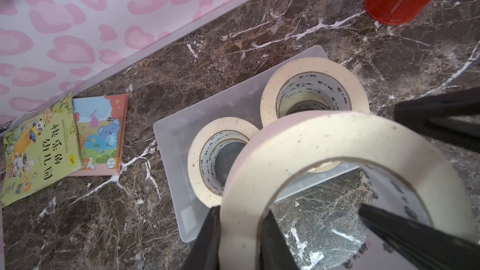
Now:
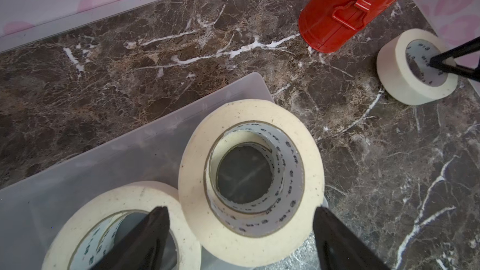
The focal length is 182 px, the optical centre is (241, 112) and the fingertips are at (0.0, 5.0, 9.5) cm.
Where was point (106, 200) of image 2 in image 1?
[217, 123]
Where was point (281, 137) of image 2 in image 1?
[334, 85]
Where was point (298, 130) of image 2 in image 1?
[348, 79]
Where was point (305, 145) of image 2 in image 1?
[353, 89]
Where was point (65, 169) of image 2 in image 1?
[189, 115]
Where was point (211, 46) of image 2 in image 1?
[281, 32]
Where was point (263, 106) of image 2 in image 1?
[319, 62]
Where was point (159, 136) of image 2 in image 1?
[242, 99]
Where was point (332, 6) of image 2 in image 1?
out of view
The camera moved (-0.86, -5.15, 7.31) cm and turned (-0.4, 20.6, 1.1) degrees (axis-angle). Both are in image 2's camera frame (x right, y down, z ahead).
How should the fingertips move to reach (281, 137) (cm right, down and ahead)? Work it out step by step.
Match in image 1: (334, 85)
Lens distortion: small
Without the rotation = (334, 85) rotated by (0.4, -20.6, -1.1) degrees = (261, 86)
Parallax in y = 86 - 137 = -51 px
Pixels from centre = 86 - 112 = -26 px
Depth = (focal length · move down - pixels from centre · move ahead) / parallax = (182 · (-5.15) - (-26) · 7.31) / (-51) = (-937.3 - (-190.06)) / (-51) = -747.24 / (-51) = 14.7 cm
Right of the camera ≈ 3.2 cm
Down from the camera ≈ 1.8 cm
Offset = (right, down, depth) - fingertips = (3.2, 1.8, 14.7) - (0.0, 5.0, 9.5) = (3.2, -3.2, 5.2) cm
Would the fingertips close on that exact spot? no
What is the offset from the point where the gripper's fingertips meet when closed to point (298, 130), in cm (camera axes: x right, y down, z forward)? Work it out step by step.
Match in image 1: (348, 79)
Lens distortion: small, but non-square pixels can throw off triangulation
Depth by eye ≈ 14.9 cm
Right of the camera = (x - centre x) · depth / focal length = (298 - 241) · 14.9 / 182 = 4.7 cm
Down from the camera = (y - centre y) · depth / focal length = (130 - 112) · 14.9 / 182 = 1.5 cm
Offset = (right, down, depth) - fingertips = (4.7, 1.5, 14.9) - (0.0, 5.0, 9.5) = (4.7, -3.5, 5.4) cm
Would the fingertips close on that exact spot? no
